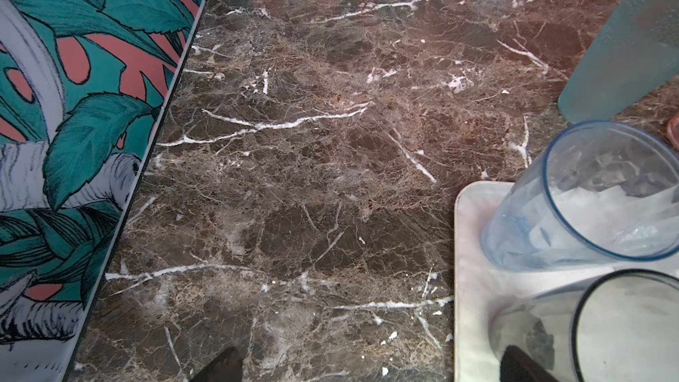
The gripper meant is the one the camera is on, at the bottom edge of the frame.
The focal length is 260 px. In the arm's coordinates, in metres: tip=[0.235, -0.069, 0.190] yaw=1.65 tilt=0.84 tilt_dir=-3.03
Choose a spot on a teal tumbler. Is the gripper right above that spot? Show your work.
Teal tumbler: pixel (667, 22)
Spot straight below the gripper: (371, 335)
Gap right in the image ≈ 0.255 m
Gap up in the image ≈ 0.232 m
Image right, in the arm's axes = (cos(yaw), sin(yaw)) = (cos(1.65), sin(1.65)) = (-0.079, 0.997)
Image up, in the arm's axes = (-sin(yaw), cos(yaw)) = (-0.997, -0.079)
Move = gap right × image right + gap up × image up = 0.255 × (-0.079, 0.997) + 0.232 × (-0.997, -0.079) = (-0.251, 0.236) m
Target = tip + move = (0.235, -0.069) + (-0.251, 0.236) = (-0.016, 0.167) m
Distance to move = √((-0.251)² + 0.236²) = 0.345 m
Lined up (within 0.02 m)? 0.345 ≥ 0.02, so no
